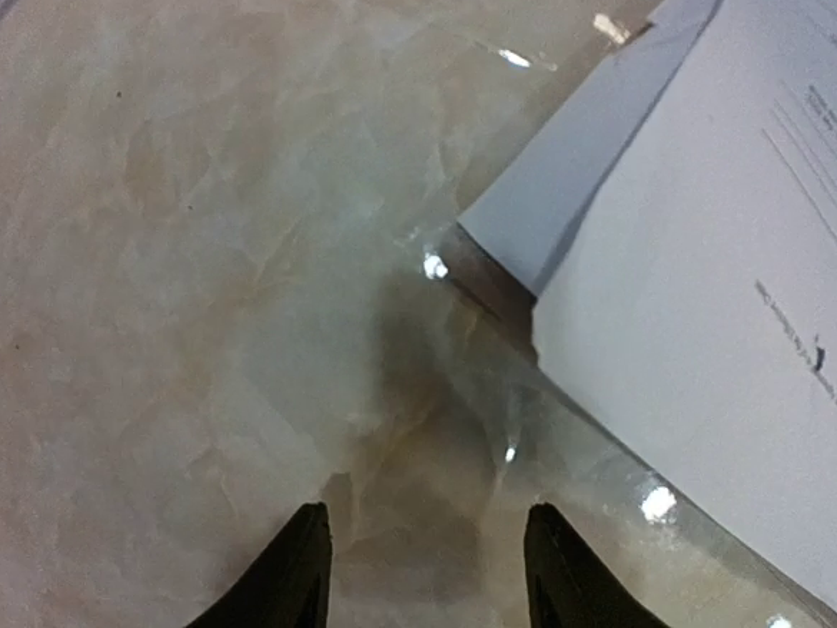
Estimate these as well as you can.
the paper seen at (711, 312) L-R distance from jaws:
Right 2.9 inches.
Cam-frame fingertip up/down to face the paper seen at (711, 312):
Up.
the paper seen at (711, 312) depth (from camera):
4.4 inches.
